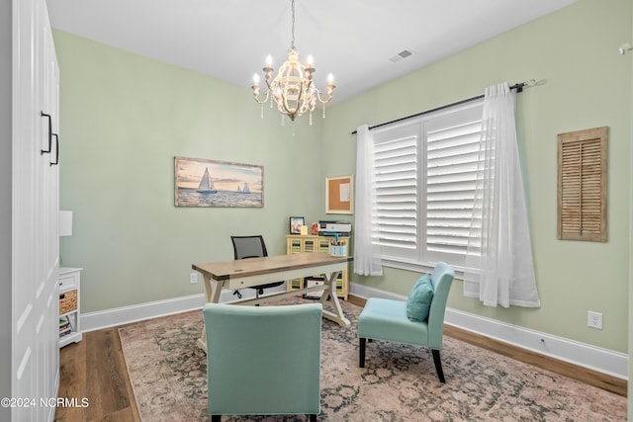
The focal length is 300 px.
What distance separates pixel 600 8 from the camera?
93.4 inches

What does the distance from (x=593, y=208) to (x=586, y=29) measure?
4.78ft

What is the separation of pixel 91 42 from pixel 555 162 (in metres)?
4.61

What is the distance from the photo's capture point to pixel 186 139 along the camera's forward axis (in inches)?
147

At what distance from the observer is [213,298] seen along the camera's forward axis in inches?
103

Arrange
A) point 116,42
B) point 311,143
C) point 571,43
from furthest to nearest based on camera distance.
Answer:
point 311,143 > point 116,42 > point 571,43

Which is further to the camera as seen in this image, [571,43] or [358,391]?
[571,43]

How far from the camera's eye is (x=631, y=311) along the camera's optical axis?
146cm

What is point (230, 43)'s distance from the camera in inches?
124

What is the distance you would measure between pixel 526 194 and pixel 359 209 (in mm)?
1971

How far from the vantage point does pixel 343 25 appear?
2797mm

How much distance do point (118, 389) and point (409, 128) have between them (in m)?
3.82

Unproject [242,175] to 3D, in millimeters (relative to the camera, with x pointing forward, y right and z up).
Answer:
(4203, -1031, 498)

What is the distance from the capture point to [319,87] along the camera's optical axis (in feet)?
13.8

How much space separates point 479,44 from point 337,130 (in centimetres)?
222

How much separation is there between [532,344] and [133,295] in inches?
161

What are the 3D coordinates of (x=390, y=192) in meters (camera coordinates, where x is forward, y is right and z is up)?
(3.99, 0.98, 0.25)

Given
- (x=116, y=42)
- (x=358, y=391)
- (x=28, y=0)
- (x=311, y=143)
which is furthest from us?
(x=311, y=143)

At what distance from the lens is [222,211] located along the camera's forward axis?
4.03 meters

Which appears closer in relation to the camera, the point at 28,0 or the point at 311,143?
the point at 28,0

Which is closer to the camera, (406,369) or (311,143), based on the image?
(406,369)

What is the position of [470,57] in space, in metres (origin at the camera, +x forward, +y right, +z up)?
(3.17, 1.62, 1.62)

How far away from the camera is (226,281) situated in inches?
95.3
